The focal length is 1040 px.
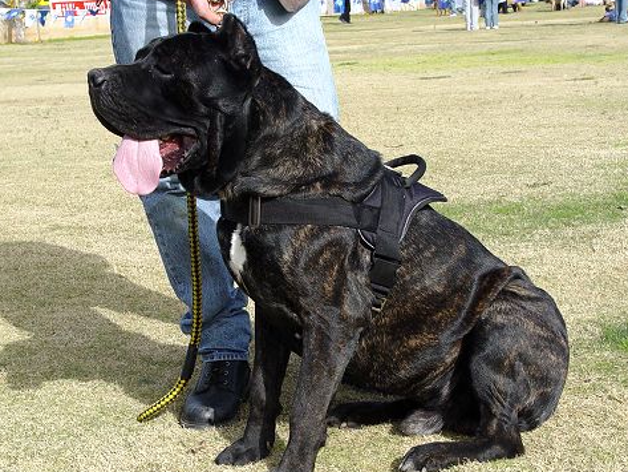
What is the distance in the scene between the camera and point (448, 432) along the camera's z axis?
3.95m

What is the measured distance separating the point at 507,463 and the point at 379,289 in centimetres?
75

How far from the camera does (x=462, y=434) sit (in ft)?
12.9

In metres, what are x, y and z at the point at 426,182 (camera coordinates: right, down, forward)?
(0.94, -0.44, 8.66)

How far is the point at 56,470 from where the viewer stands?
367 cm

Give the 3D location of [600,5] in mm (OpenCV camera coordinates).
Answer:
(12287, -9838, 44744)

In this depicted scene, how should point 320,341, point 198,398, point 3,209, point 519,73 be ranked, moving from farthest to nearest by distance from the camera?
point 519,73, point 3,209, point 198,398, point 320,341

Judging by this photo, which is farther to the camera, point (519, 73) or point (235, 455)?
point (519, 73)

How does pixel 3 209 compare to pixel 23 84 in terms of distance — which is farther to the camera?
pixel 23 84

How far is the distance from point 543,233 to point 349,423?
10.5 feet

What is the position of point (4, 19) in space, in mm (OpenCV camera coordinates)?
(-11424, -7990, 38776)

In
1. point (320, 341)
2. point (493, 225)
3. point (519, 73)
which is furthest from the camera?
point (519, 73)

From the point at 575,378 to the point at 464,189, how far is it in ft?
13.5

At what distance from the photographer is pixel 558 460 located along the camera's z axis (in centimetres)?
359

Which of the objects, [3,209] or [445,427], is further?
[3,209]

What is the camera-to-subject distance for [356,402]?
4.15 metres

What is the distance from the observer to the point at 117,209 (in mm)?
8295

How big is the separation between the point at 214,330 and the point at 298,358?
535mm

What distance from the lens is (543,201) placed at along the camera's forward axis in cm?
775

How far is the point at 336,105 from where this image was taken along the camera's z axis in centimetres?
438

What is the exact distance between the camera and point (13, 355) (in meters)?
4.97

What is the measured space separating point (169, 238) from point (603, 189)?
14.8 feet

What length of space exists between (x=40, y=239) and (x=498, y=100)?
27.3ft
